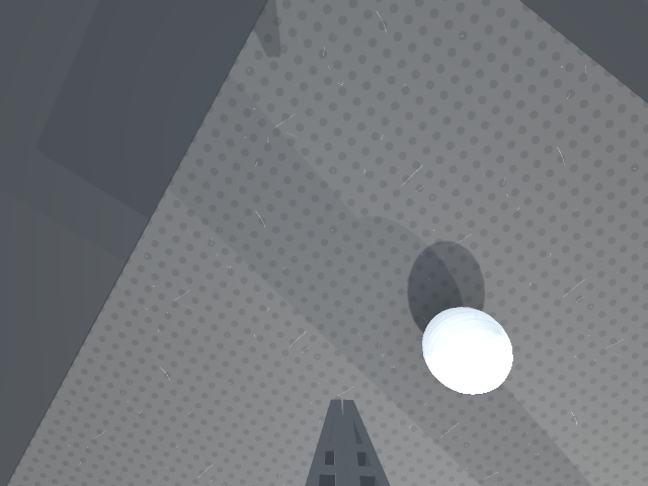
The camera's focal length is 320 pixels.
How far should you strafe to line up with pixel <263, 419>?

2.3 inches to the left.

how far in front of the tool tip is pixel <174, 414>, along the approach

About 5.1 inches.

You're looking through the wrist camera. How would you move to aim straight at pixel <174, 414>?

5.3 inches to the left and 4.9 inches down.

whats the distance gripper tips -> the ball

About 4.7 inches.

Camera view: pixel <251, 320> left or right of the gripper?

Left.

